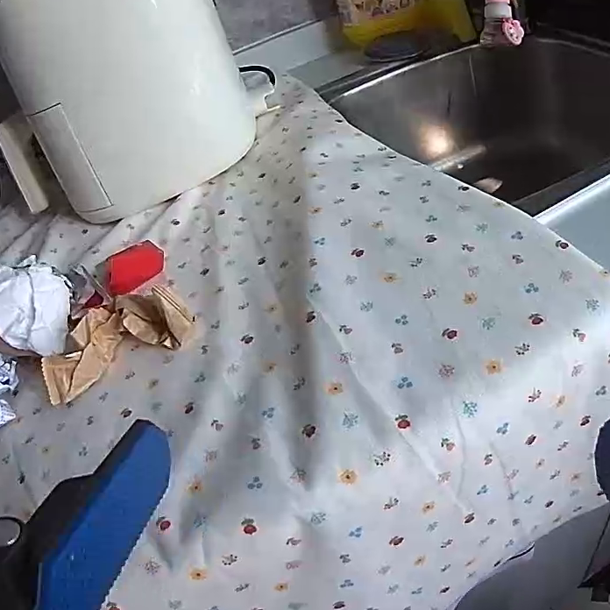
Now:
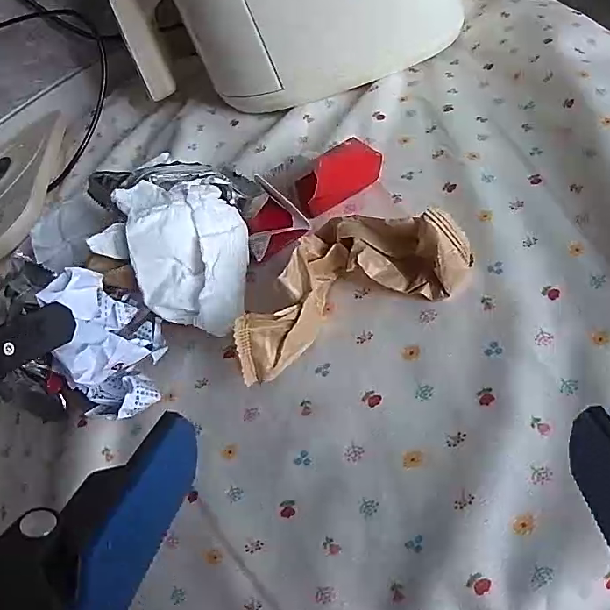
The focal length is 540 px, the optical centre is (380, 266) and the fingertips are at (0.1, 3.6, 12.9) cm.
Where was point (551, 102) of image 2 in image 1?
[288, 200]
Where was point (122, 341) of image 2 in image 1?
out of view
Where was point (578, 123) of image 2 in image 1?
[297, 214]
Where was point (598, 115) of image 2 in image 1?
[310, 206]
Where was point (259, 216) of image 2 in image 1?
[90, 298]
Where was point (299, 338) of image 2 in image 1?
[85, 374]
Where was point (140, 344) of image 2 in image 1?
[2, 381]
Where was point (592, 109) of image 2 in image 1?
[308, 203]
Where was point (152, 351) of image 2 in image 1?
[9, 385]
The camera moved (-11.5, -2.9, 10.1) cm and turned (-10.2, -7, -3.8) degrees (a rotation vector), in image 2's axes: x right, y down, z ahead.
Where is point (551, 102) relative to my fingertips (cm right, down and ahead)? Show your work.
Same point in image 1: (288, 200)
Lens distortion: too large to triangulate
Depth ≈ 29.3 cm
Right of the camera ≈ 10.0 cm
Down from the camera ≈ -9.6 cm
From the fingertips = (right, down, depth) − fingertips = (10.0, -9.6, 29.3) − (0.1, 3.6, 12.9) = (9.9, -13.2, 16.4) cm
If I closed now, would that point be between the fingertips? no
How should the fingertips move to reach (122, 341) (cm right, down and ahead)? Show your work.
Same point in image 1: out of view, so can't triangulate
Depth ≈ 22.0 cm
Right of the camera ≈ -11.5 cm
Down from the camera ≈ 3.4 cm
From the fingertips = (right, down, depth) − fingertips = (-11.5, 3.4, 22.0) − (0.1, 3.6, 12.9) = (-11.6, -0.2, 9.1) cm
If I closed now, would that point be between the fingertips? no
